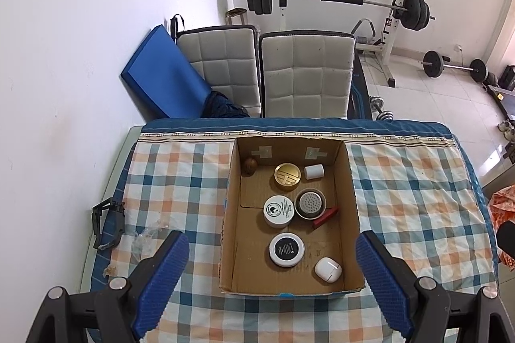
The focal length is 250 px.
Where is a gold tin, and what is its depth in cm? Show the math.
Pixel: (287, 173)
Opposite edges: (277, 166), (297, 185)
Size in the image = sqrt((297 - 277)^2 + (185 - 166)^2) = 28 px
Physical size ≈ 6.9 cm
Depth = focal length * physical size / size in the image = 250 * 6.9 / 28 = 61.6 cm
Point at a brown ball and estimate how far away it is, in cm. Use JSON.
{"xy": [249, 166], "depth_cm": 62.5}
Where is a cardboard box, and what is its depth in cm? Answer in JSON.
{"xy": [247, 269], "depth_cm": 50.7}
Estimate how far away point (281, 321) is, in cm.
44.2
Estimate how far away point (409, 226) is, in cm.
54.5
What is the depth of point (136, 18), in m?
0.707
